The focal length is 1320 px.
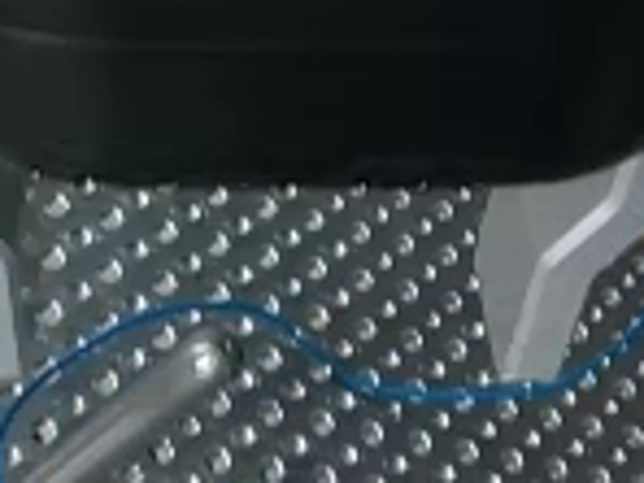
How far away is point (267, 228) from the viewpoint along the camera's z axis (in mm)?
472

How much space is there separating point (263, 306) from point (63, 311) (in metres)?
0.075

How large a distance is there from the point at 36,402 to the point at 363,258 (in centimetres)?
14.6

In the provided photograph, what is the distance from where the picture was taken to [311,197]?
1.609 feet

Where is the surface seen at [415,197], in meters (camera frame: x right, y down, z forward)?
(0.036, -0.017, 0.519)

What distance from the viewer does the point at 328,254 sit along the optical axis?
48.3cm

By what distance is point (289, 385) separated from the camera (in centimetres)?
44.8

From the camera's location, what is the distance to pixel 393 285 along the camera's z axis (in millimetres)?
492

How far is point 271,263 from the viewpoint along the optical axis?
46.7 centimetres

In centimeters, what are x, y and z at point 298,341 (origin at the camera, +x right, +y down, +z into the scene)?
(-0.8, 3.5, 45.7)

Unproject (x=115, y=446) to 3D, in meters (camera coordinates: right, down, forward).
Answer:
(-0.045, 0.045, 0.284)

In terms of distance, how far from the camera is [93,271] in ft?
1.394

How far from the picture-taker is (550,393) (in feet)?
1.671

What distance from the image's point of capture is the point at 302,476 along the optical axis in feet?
1.425
